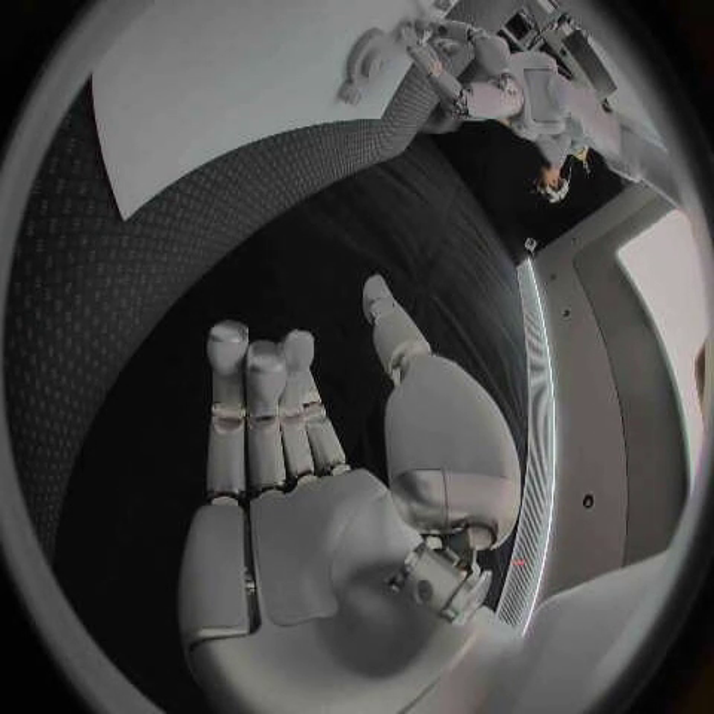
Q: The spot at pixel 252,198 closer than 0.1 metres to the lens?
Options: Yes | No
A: No
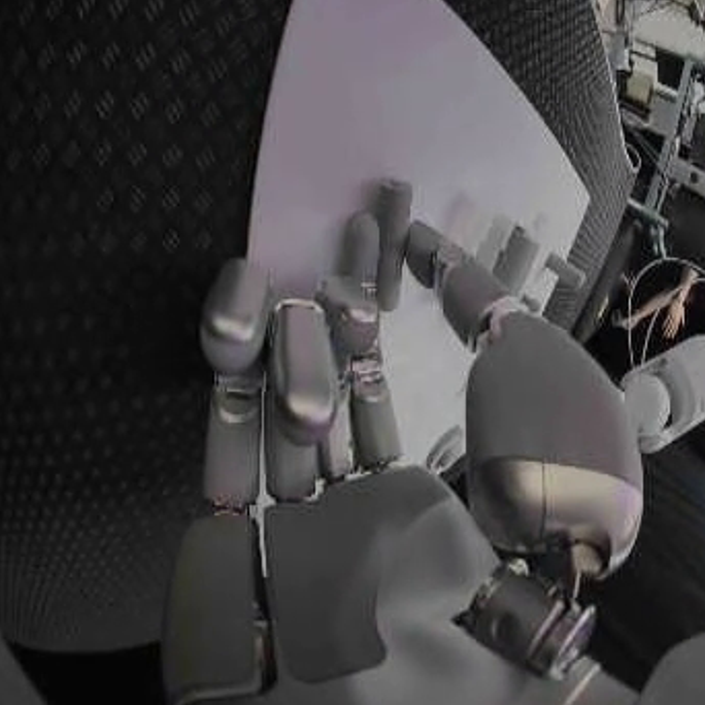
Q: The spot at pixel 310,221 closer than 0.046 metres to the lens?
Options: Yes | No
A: No
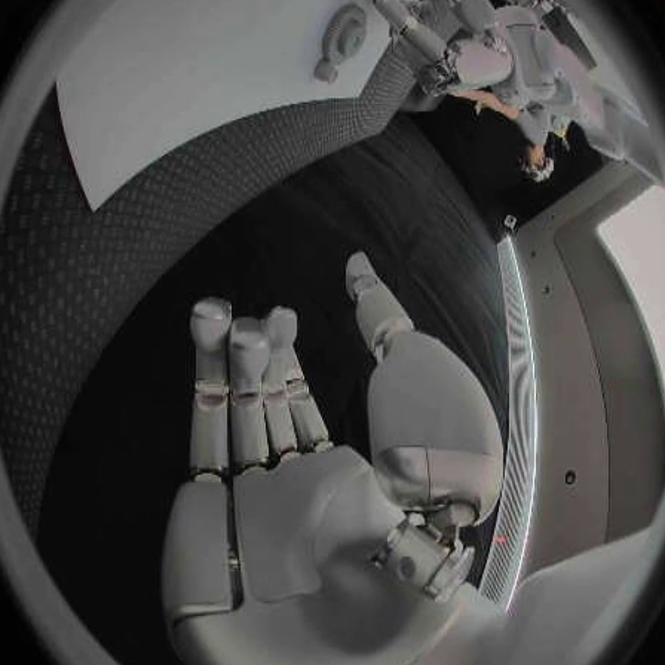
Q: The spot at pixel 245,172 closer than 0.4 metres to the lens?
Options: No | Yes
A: Yes
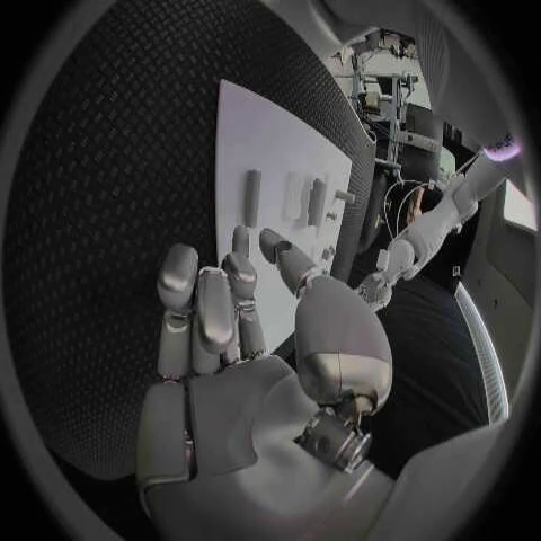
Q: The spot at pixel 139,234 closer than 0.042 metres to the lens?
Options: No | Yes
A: No
